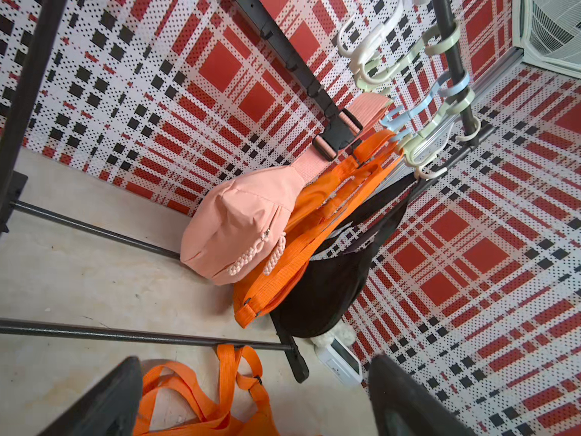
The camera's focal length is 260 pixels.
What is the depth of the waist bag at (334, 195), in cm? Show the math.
Physical span ≈ 40.2 cm
Opposite edges: (234, 314), (389, 131)
Apparent span = √((389 − 234)² + (314 − 131)²) = 240 px
Depth = focal length × physical span ÷ apparent span = 260 × 40.2 ÷ 240 = 43.5 cm
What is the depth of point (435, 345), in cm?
70.5
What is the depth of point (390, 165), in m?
0.441
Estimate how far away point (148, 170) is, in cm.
64.4
